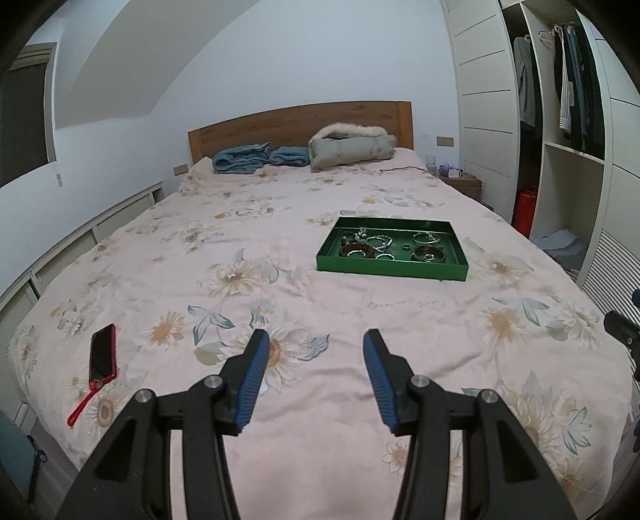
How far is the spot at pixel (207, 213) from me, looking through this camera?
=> 0.96 m
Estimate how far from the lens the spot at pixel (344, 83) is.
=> 1.50 m
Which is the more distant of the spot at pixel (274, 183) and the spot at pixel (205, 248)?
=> the spot at pixel (274, 183)
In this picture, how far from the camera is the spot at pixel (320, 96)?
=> 1.57 m
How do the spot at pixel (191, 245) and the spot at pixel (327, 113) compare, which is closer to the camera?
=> the spot at pixel (191, 245)
